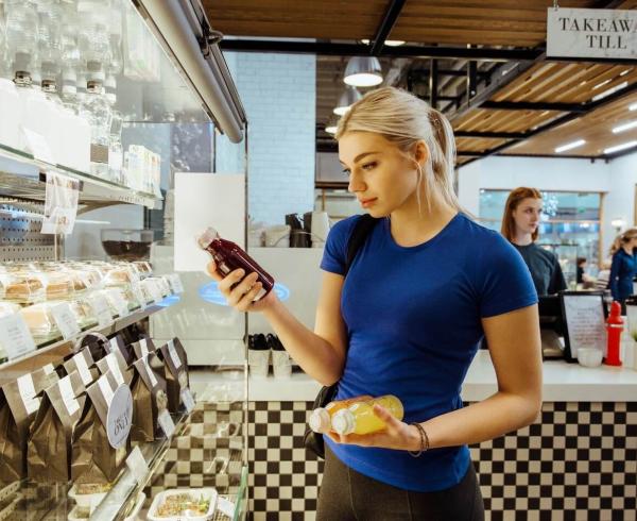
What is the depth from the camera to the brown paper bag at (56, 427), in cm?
105.8
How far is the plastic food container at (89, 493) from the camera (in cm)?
111.5
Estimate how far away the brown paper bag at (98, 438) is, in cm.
110.7
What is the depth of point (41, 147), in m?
0.948
